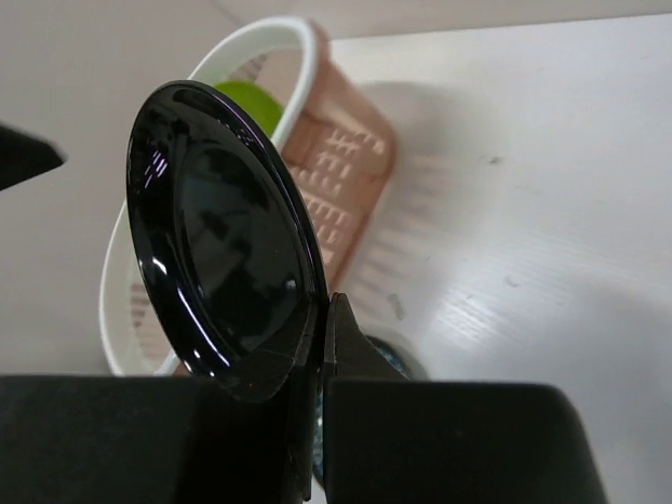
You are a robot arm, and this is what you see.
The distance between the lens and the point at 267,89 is 0.573 metres.
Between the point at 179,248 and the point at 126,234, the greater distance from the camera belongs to the point at 126,234.
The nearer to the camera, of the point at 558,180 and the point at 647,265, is the point at 647,265.
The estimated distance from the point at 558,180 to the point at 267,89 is 0.392 metres.
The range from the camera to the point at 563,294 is 0.317 metres.
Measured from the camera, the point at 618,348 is 0.282 metres away.
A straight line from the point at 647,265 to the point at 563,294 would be 0.058 metres long.
